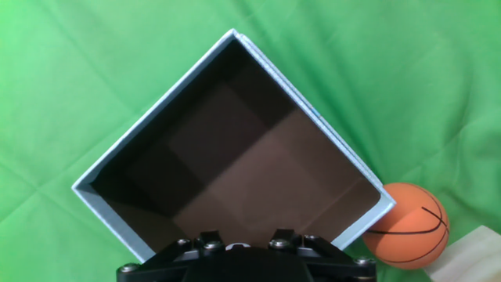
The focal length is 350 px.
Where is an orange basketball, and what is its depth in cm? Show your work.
Pixel: (405, 239)
Edges: (393, 266), (426, 190)
Apparent size = √((426 − 393)² + (266 − 190)²) = 83 px
True size ≈ 5.5 cm
Distance = focal length × true size / apparent size = 350 × 5.5 / 83 = 23.2 cm
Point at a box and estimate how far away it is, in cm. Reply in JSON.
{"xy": [232, 163], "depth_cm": 29.3}
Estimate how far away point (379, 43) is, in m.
0.281
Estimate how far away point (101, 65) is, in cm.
30.3
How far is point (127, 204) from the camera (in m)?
0.264
